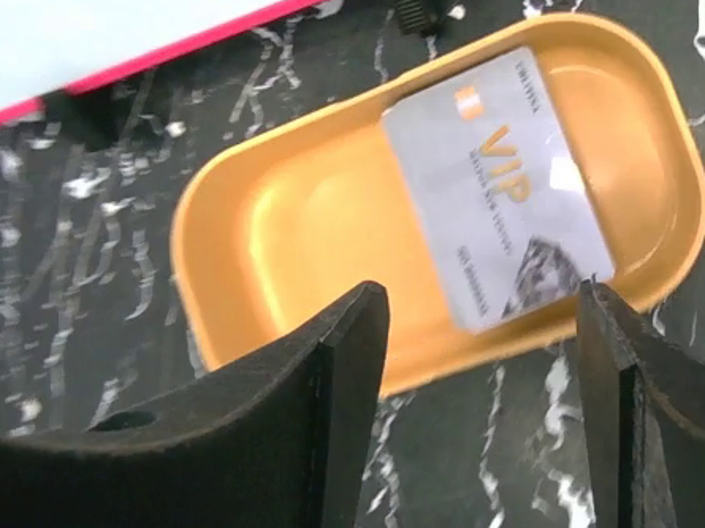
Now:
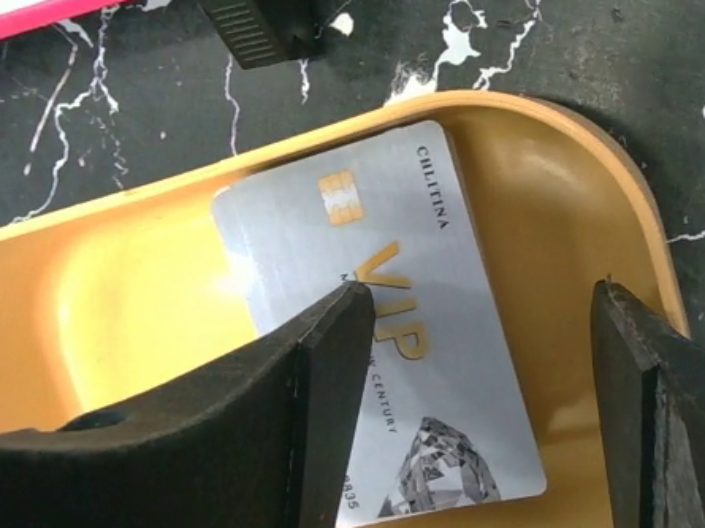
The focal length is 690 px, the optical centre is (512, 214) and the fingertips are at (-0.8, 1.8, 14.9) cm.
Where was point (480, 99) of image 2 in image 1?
[563, 18]
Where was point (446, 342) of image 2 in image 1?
[541, 187]
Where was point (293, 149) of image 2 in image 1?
[437, 68]
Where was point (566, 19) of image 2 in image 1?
out of view
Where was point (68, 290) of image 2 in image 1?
[259, 214]
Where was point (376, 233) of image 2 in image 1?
[492, 122]
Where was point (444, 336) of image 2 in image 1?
[540, 183]
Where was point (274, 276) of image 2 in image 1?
[425, 159]
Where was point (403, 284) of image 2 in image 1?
[511, 152]
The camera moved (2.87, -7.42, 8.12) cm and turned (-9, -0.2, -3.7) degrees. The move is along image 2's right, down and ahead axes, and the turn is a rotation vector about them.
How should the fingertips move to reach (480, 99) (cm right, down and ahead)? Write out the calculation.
Match in image 1: (563, 18)
Lens distortion: small
Corrected for the turn = (563, 18) rotated by (9, 0.2, 3.7) degrees = (585, -102)
Disparity in y = -102 - 99 = -201 px
Pixels from centre = -102 - 214 = -316 px
Depth = (focal length * move down - pixels from centre * move ahead) / disparity = (690 * (-7.42) - (-316) * 8.12) / (-201) = (-5119.8 - (-2565.92)) / (-201) = -2553.88 / (-201) = 12.7 cm
Right of the camera = (x - centre x) * depth / focal length = (480 - 512) * 12.7 / 690 = -0.6 cm
Down from the camera = (y - centre y) * depth / focal length = (99 - 214) * 12.7 / 690 = -2.1 cm
From the fingertips = (right, down, depth) - fingertips = (-0.6, -2.1, 12.7) - (-0.8, 1.8, 14.9) = (0.2, -3.9, -2.2) cm
Between the fingers? no
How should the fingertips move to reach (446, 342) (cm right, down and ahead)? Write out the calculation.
Match in image 1: (541, 187)
Lens distortion: small
Corrected for the turn = (541, 187) rotated by (9, 0.2, 3.7) degrees = (549, 79)
Disparity in y = 79 - 342 = -263 px
Pixels from centre = 79 - 214 = -135 px
Depth = (focal length * move down - pixels from centre * move ahead) / disparity = (690 * (-7.42) - (-135) * 8.12) / (-263) = (-5119.8 - (-1096.2)) / (-263) = -4023.6 / (-263) = 15.3 cm
Right of the camera = (x - centre x) * depth / focal length = (446 - 512) * 15.3 / 690 = -1.5 cm
Down from the camera = (y - centre y) * depth / focal length = (342 - 214) * 15.3 / 690 = 2.8 cm
From the fingertips = (right, down, depth) - fingertips = (-1.5, 2.8, 15.3) - (-0.8, 1.8, 14.9) = (-0.7, 1.0, 0.4) cm
Between the fingers? yes
